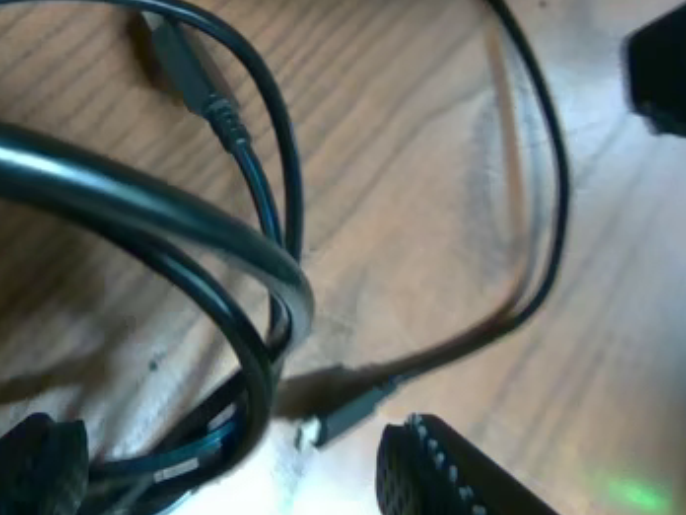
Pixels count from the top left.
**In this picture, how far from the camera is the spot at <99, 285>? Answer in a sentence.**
Its depth is about 5.3 inches.

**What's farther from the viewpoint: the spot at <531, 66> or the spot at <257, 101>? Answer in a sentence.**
That would be the spot at <531, 66>.

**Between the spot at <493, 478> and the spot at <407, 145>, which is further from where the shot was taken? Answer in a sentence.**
The farther one is the spot at <407, 145>.

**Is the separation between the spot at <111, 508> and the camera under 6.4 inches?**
yes

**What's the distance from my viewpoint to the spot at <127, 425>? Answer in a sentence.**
The spot at <127, 425> sits about 5.4 inches away.

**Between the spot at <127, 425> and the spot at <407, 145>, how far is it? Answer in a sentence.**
They're about 4.4 inches apart.

